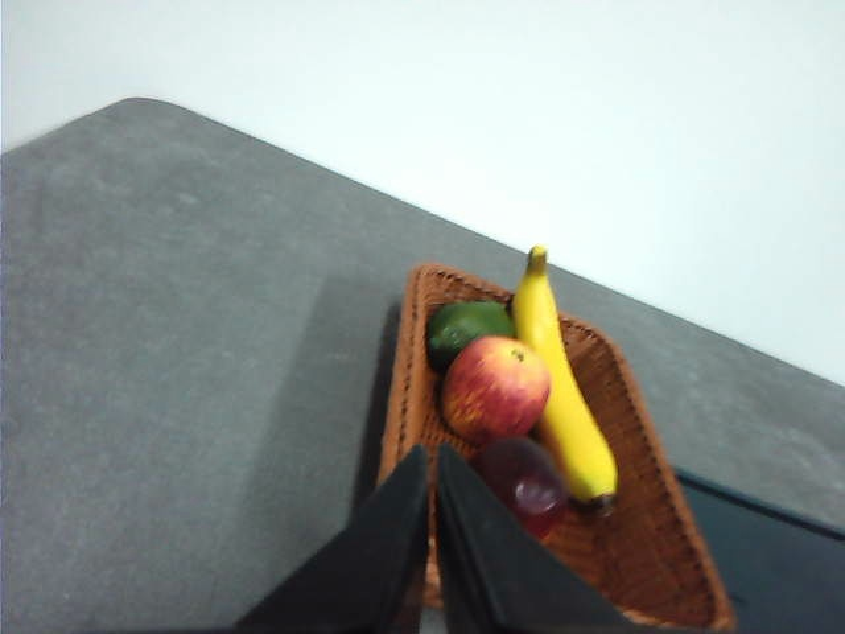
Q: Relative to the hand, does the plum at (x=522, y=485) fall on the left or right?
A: That's right.
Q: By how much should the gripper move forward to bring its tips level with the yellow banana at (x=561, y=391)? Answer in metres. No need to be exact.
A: About 0.29 metres, forward only.
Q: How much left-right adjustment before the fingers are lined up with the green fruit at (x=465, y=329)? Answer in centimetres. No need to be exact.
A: 2 centimetres to the right, approximately.
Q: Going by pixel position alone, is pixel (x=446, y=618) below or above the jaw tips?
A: Pixel (x=446, y=618) appears below the jaw tips in the photo.
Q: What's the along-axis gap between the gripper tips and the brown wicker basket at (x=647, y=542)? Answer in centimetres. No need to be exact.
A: Roughly 19 centimetres.
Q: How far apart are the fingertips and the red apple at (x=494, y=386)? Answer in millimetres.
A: Around 261 millimetres, I'd say.
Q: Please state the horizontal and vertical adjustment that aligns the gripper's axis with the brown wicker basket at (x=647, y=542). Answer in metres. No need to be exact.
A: Go 0.13 metres to the right and 0.18 metres down.
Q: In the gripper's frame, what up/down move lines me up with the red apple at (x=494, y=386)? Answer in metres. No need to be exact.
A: The TCP, moving up or down in the tool frame to center on the red apple at (x=494, y=386), needs to go 0.10 metres down.
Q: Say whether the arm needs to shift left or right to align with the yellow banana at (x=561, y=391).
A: Confirmed: right.
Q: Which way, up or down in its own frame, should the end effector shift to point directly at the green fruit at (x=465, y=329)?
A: In the gripper's own frame, pointing straight at the green fruit at (x=465, y=329) requires the gripper to move down.
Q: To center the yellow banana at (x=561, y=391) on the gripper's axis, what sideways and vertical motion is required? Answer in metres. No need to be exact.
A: The in-plane displacement from the gripper axis to the yellow banana at (x=561, y=391) amounts to 0.09 metres to the right and 0.13 metres down.
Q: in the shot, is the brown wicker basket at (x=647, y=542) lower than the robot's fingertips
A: Yes.
